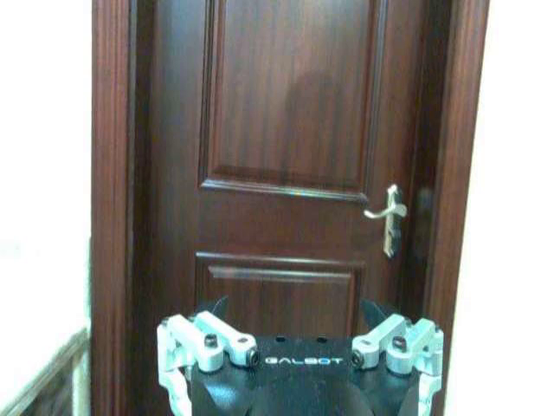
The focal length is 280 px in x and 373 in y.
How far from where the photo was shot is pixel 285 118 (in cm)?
70.4

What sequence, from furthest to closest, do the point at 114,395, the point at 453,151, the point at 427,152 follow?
the point at 427,152
the point at 453,151
the point at 114,395

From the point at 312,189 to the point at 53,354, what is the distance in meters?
0.571

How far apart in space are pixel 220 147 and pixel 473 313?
701mm

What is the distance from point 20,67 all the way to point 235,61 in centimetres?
41.8

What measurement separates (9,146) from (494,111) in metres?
1.052

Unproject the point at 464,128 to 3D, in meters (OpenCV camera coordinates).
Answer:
(0.421, -0.139, 0.647)

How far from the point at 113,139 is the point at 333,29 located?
0.538 meters

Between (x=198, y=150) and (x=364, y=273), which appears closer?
(x=198, y=150)

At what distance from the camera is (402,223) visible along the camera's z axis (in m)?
0.753

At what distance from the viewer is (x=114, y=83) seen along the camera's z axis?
1.801 ft

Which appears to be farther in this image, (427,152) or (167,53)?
(427,152)

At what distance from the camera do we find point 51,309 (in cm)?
56.2

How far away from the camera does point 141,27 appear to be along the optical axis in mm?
578

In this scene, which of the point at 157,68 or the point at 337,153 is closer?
the point at 157,68

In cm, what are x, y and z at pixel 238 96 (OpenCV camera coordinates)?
(-10.4, -20.6, 68.4)

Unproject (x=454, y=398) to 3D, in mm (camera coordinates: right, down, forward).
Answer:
(439, 360, 713)

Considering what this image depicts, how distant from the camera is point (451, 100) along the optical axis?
0.648 meters

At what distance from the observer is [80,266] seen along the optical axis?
0.566 meters

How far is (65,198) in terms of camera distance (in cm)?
56.5

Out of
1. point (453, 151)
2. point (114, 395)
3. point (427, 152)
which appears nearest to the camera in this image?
point (114, 395)

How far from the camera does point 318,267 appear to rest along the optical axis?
74.2cm

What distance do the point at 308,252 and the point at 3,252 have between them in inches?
25.14
